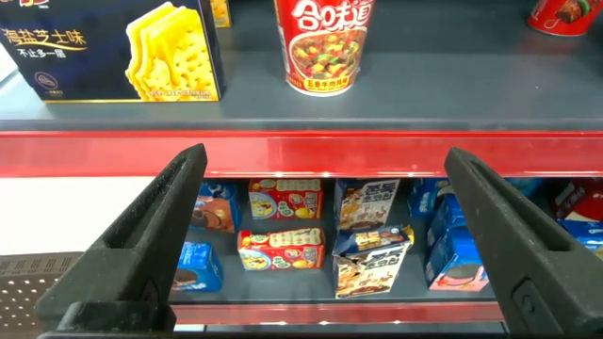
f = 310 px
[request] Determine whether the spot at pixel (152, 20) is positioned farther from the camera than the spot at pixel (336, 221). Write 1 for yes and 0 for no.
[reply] 0
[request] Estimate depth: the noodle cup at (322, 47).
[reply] 24.9 centimeters
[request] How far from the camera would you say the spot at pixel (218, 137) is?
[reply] 25.6 centimeters
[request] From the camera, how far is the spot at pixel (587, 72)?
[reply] 31.8 centimeters
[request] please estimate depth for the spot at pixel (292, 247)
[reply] 53.8 centimeters
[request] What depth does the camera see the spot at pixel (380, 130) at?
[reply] 25.9 centimeters
